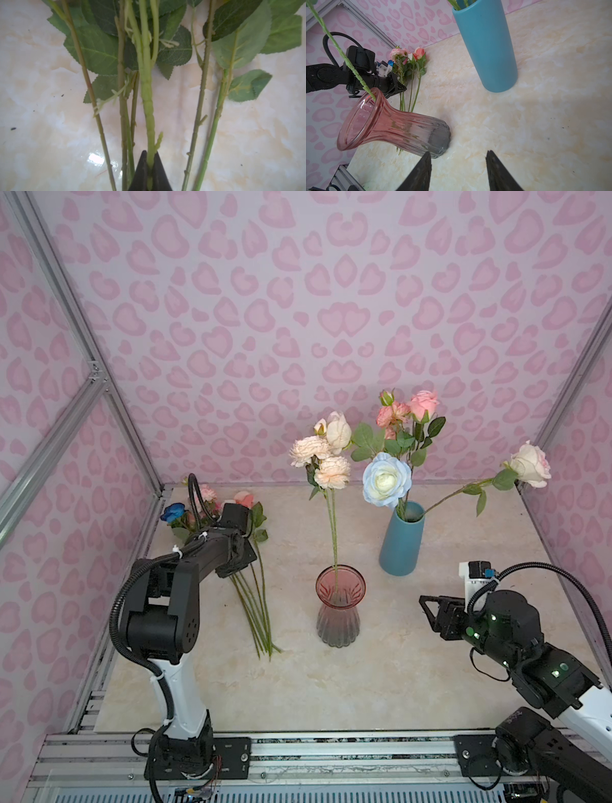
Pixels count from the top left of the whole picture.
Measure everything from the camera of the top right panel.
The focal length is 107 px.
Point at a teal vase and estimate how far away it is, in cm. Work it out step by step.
Pixel: (484, 49)
Endpoints: (467, 48), (509, 33)
Size in the image = sqrt((509 - 467)^2 + (48 - 33)^2) = 45 px
Physical size: about 8.1 cm
Depth = focal length * physical size / size in the image = 107 * 8.1 / 45 = 19.3 cm
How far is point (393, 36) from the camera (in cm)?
72.4
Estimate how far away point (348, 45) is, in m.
0.601
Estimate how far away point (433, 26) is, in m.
0.597
